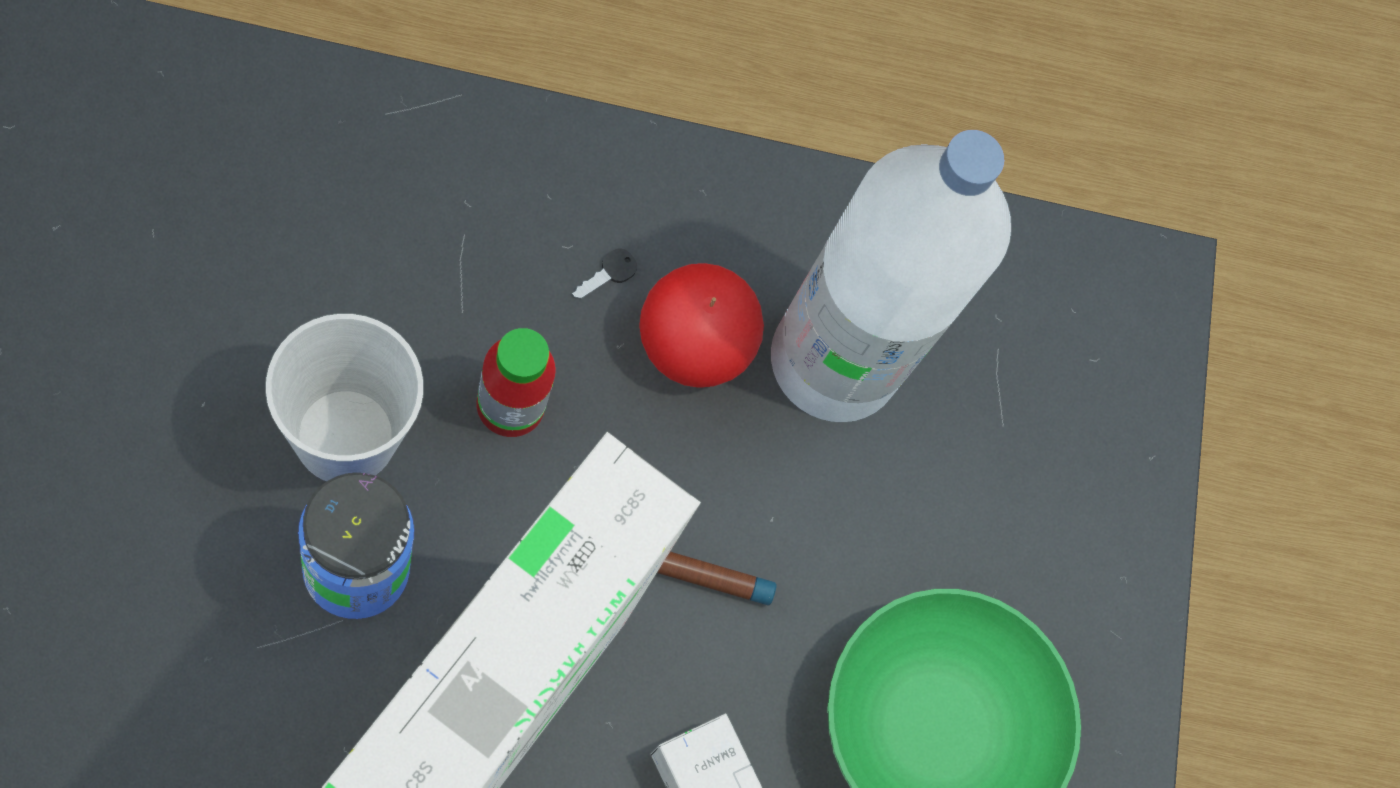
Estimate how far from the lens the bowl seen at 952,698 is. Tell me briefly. About 4.1 feet from the camera.
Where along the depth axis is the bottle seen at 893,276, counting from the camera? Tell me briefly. 3.5 feet, roughly.
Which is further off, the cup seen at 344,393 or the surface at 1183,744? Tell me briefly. the surface at 1183,744
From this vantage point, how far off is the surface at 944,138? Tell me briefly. The surface at 944,138 sits about 7.3 feet away.
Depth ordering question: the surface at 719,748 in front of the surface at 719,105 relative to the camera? yes
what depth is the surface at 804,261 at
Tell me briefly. 4.3 feet, roughly.
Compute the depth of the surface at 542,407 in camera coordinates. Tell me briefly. The camera is 4.0 feet from the surface at 542,407.
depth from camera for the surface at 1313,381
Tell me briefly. Looks like 7.2 feet.
